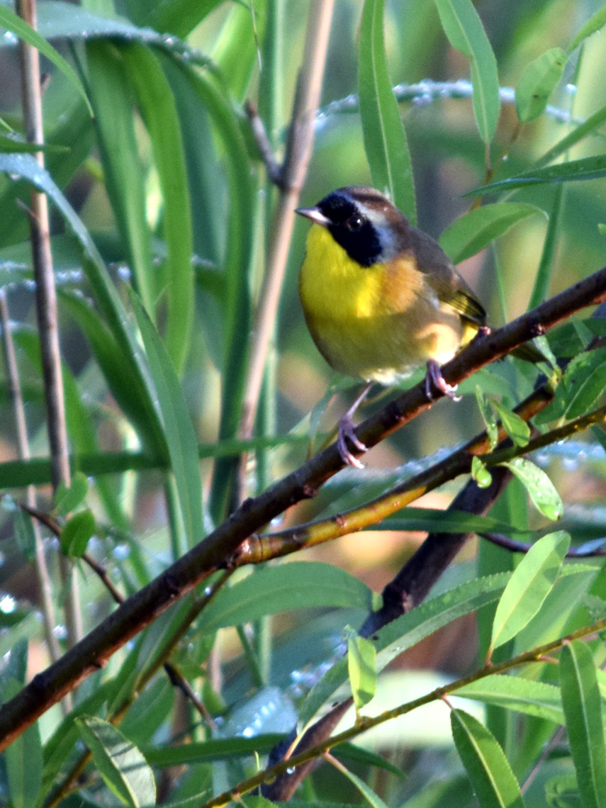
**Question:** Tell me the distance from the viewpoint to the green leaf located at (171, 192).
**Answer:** Approximately 43.4cm.

